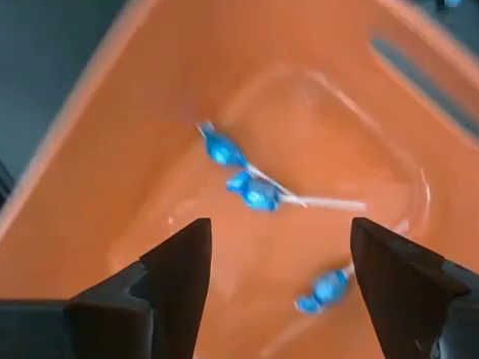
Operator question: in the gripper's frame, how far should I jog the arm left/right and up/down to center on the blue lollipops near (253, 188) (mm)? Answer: Left 7 millimeters, down 29 millimeters
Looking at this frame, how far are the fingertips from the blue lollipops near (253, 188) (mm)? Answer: Approx. 112 millimeters
